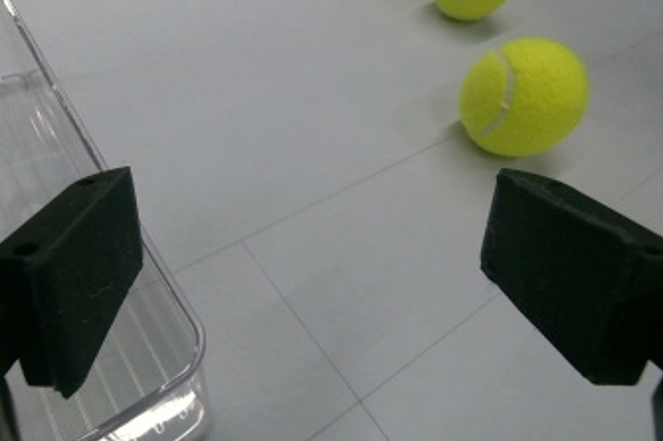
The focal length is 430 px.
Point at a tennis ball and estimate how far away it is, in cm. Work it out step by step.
Position in the image: (525, 86)
Opposite edges: (524, 38), (524, 155)
Size in the image = 155 - 38 = 117 px
Real size ≈ 6.3 cm
Distance from the camera = focal length * real size / size in the image = 430 * 6.3 / 117 = 23.2 cm
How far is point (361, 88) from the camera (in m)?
0.30
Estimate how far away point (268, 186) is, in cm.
23.6
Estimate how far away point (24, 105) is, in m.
0.26
